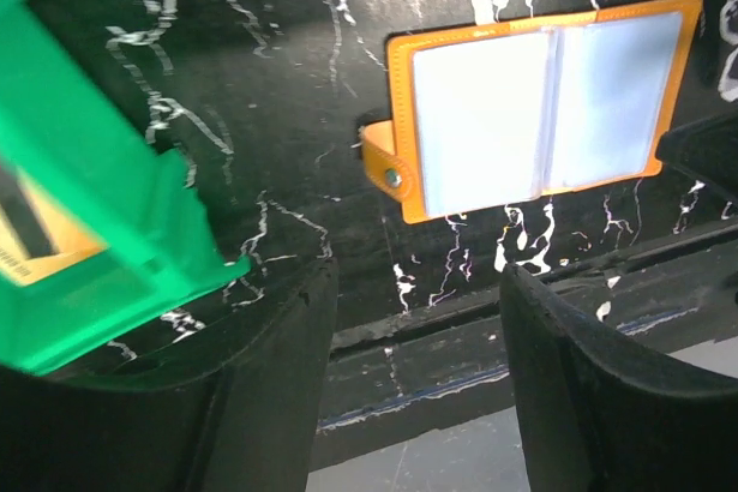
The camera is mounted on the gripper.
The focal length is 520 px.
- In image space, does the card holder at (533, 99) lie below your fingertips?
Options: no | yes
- no
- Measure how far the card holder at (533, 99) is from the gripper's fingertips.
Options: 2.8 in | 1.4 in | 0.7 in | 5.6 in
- 5.6 in
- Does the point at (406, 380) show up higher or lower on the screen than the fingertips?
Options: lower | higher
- lower
